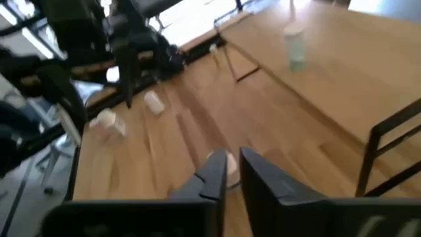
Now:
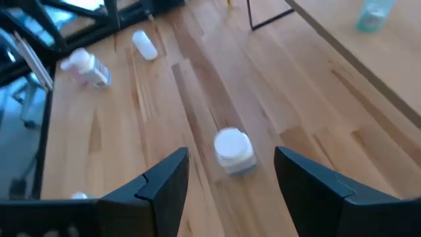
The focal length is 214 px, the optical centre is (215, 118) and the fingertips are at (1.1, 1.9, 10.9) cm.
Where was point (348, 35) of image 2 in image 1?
[285, 74]
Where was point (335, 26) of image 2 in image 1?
[277, 69]
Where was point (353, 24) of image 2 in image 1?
[287, 67]
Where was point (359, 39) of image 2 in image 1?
[293, 76]
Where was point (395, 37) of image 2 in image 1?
[313, 73]
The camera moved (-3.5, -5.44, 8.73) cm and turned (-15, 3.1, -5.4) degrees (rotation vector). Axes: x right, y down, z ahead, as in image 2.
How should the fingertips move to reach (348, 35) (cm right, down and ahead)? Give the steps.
Same point in image 1: (285, 74)
Lens distortion: small
Without the rotation = (285, 74) rotated by (15, -3.1, 5.4) degrees = (285, 19)
Shift in x = 285 - 348 = -63 px
Pixels from centre = 285 - 215 = 70 px
Depth = (focal length * move right - pixels from centre * move ahead) / shift = (214 * (-3.5) - 70 * 8.73) / (-63) = (-749 - 611.1) / (-63) = -1360.1 / (-63) = 21.6 cm
Right of the camera: about 13.6 cm
Down from the camera: about -8.5 cm
From the fingertips = (right, down, depth) - fingertips = (13.6, -8.5, 21.6) - (1.1, 1.9, 10.9) = (12.5, -10.4, 10.7) cm
Would the fingertips close on that exact spot? no
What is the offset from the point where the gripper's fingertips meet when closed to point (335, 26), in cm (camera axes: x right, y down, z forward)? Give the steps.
Same point in image 1: (277, 69)
Lens distortion: small
Without the rotation = (277, 69) rotated by (15, -3.1, 5.4) degrees = (277, 12)
Shift in x = 277 - 335 = -58 px
Pixels from centre = 277 - 215 = 62 px
Depth = (focal length * move right - pixels from centre * move ahead) / shift = (214 * (-3.5) - 62 * 8.73) / (-58) = (-749 - 541.26) / (-58) = -1290.26 / (-58) = 22.2 cm
Right of the camera: about 12.6 cm
Down from the camera: about -9.8 cm
From the fingertips = (right, down, depth) - fingertips = (12.6, -9.8, 22.2) - (1.1, 1.9, 10.9) = (11.5, -11.7, 11.3) cm
Would the fingertips close on that exact spot? no
